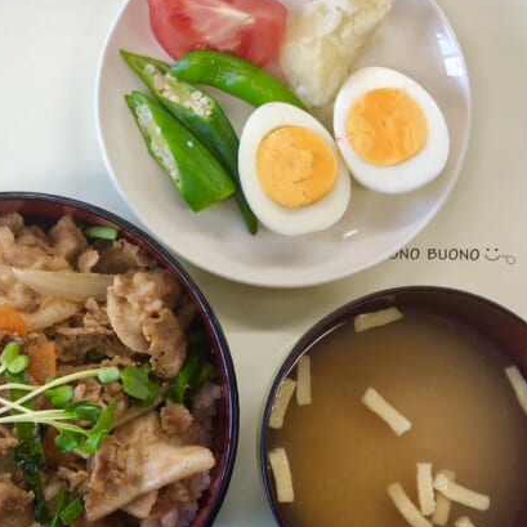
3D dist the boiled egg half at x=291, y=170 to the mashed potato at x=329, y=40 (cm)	5.9
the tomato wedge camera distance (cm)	42.3
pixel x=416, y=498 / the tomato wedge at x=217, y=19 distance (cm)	20.1
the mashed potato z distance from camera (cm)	41.8
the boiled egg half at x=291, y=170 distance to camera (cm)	40.1
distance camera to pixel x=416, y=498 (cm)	38.8
